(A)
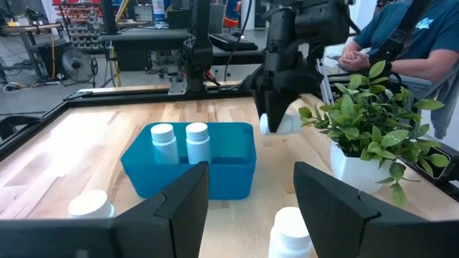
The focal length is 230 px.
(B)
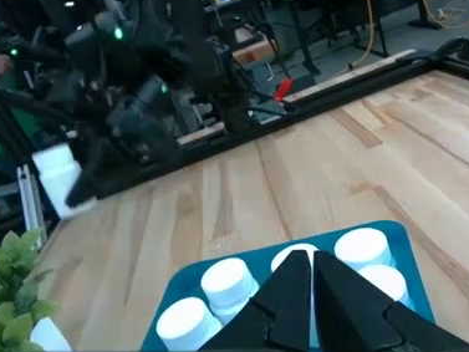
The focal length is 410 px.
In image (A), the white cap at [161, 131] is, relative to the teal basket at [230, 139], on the left.
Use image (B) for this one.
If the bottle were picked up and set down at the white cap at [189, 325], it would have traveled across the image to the right.
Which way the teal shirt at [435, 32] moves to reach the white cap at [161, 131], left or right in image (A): left.
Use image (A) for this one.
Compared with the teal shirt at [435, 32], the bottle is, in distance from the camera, closer.
